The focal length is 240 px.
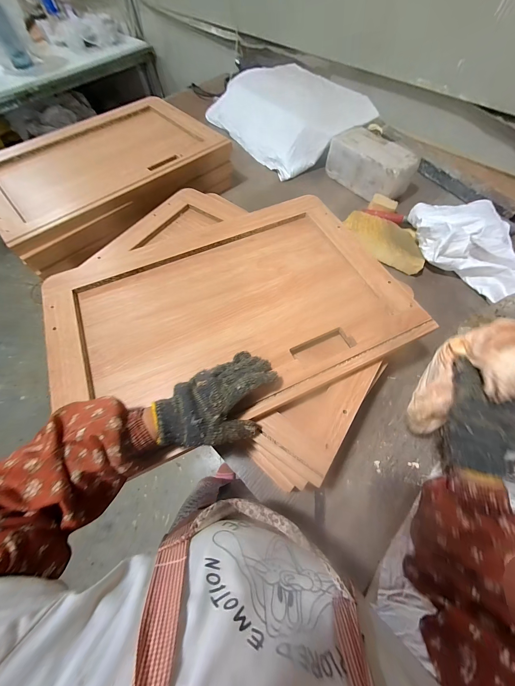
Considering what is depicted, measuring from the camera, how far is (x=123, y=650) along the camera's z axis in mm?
150

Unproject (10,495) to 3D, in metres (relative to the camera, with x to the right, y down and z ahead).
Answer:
(-0.215, 0.133, 0.211)

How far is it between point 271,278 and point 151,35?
1718 millimetres

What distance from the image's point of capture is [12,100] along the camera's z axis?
3.459ft

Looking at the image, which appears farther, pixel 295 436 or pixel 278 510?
pixel 278 510

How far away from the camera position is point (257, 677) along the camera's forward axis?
0.15m

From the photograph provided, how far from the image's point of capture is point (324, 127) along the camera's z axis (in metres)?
0.71

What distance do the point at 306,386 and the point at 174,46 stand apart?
1.81 meters

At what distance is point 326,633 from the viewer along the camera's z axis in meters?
0.19

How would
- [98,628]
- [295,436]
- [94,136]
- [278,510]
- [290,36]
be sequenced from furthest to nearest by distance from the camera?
[290,36] > [94,136] > [278,510] > [295,436] > [98,628]

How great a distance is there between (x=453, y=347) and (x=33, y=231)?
29.88 inches

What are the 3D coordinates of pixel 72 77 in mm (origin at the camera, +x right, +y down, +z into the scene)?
(-894, -1286, 1170)

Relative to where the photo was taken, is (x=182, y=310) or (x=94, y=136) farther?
(x=94, y=136)

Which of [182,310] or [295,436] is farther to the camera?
[182,310]

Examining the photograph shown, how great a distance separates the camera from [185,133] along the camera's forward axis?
65.3 centimetres

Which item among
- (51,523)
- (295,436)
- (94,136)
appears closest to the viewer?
(51,523)

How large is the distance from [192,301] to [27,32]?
5.828 ft

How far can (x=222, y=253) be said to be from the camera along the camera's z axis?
472 millimetres

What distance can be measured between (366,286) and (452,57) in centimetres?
84.9

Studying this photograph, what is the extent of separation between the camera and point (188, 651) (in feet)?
0.52

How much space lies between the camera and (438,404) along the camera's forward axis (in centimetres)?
30.9

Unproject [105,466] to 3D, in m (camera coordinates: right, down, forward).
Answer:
(-0.154, 0.124, 0.244)

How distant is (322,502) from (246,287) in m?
0.38
